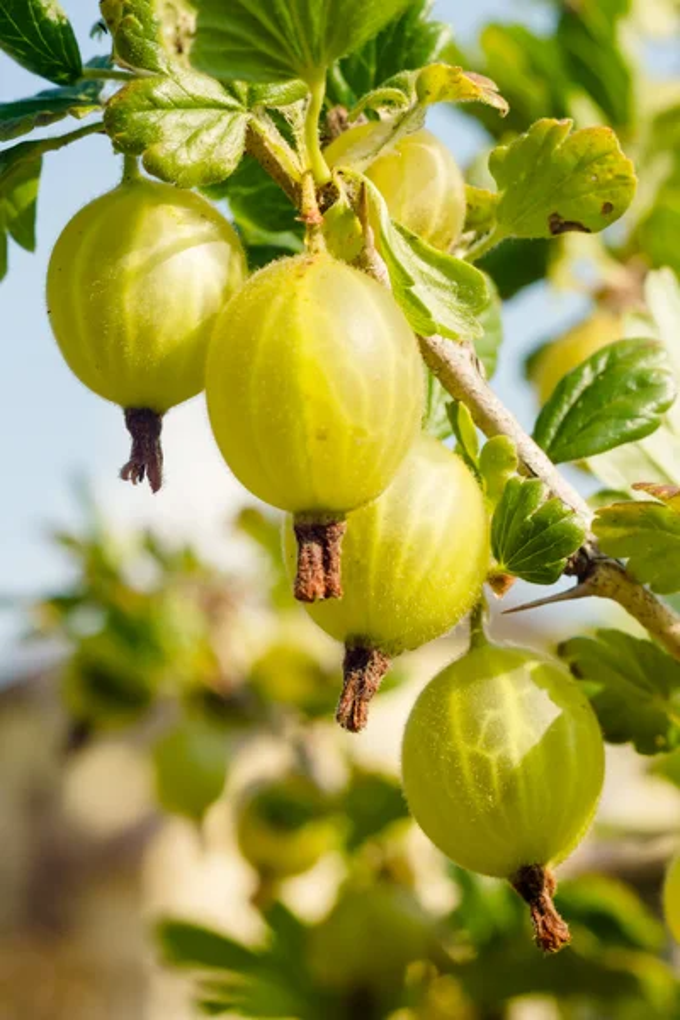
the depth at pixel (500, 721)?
0.159 metres
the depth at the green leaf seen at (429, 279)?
0.150 metres
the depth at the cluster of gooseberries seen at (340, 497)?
0.141 metres
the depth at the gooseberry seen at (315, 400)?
0.139 metres
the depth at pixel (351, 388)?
0.139 metres
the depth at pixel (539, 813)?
0.157 metres
